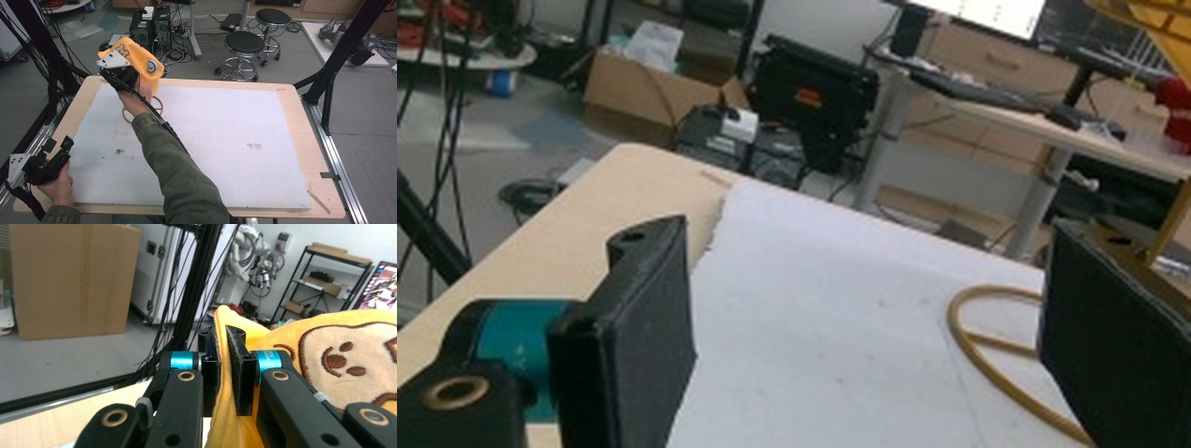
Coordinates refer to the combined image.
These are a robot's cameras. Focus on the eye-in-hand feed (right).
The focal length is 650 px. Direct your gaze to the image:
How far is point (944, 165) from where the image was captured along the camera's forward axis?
207.6 cm

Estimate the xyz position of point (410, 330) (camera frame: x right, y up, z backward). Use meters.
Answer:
(-0.148, -0.041, -0.252)

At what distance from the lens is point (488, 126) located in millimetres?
2301

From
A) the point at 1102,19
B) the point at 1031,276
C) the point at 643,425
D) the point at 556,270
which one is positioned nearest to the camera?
the point at 643,425

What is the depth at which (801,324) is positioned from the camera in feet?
1.012

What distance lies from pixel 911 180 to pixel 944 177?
111mm

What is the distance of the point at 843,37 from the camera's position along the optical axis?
3.165 meters

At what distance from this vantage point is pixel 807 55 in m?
2.665

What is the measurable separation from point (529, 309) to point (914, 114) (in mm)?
2699

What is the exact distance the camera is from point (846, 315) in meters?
0.331

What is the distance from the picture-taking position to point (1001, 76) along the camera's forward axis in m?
2.637

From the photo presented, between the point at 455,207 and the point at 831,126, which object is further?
the point at 831,126

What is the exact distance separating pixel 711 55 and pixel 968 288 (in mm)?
2642

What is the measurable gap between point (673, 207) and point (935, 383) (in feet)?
0.715

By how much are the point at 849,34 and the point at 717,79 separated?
2.520 feet

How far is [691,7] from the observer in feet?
9.879

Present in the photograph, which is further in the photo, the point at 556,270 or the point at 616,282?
the point at 556,270

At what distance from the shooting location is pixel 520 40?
2836 millimetres

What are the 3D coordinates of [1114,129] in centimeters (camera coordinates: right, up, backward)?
(94.4, 27.6, -188.5)

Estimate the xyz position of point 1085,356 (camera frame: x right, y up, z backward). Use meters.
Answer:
(0.044, -0.020, -0.097)

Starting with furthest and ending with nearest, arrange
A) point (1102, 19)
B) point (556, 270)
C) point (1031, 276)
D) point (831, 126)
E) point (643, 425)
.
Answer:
1. point (831, 126)
2. point (1102, 19)
3. point (1031, 276)
4. point (556, 270)
5. point (643, 425)

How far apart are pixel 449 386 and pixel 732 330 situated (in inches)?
8.73

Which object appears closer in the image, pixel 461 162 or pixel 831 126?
pixel 461 162
